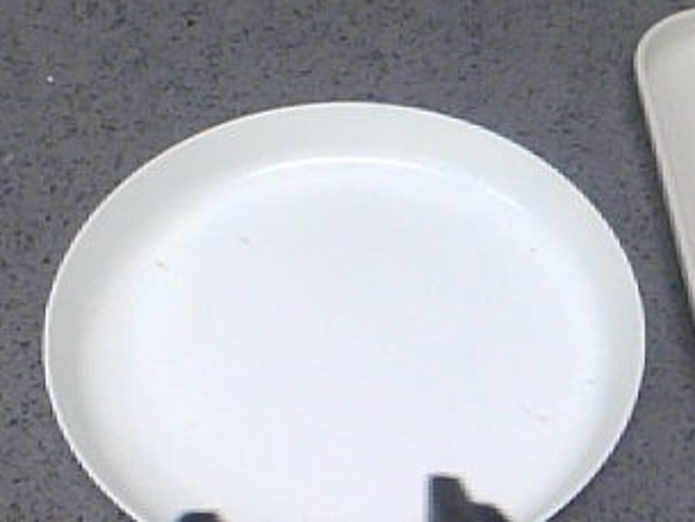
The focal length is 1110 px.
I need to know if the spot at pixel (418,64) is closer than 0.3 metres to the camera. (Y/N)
N
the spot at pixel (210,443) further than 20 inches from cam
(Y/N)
N
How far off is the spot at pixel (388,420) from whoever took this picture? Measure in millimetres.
Approximately 341 millimetres.
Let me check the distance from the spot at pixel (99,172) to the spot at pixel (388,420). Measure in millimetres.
It's about 154 millimetres.
